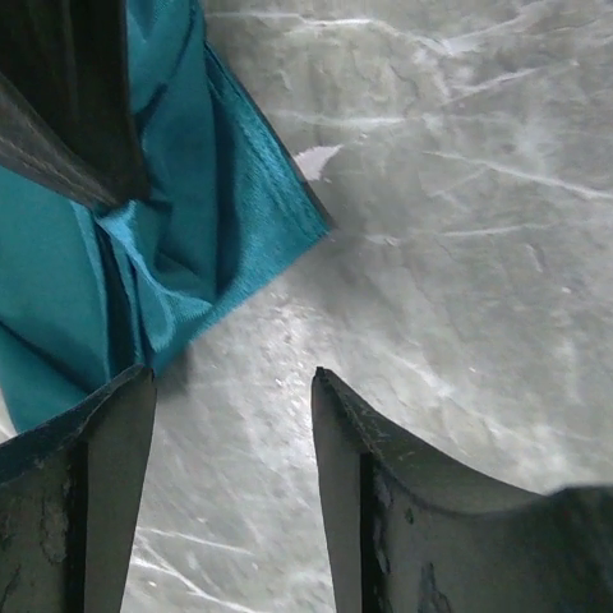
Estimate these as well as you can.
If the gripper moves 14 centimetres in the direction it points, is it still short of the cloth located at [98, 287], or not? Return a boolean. False
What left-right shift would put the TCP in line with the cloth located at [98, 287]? 5.4 centimetres to the left.
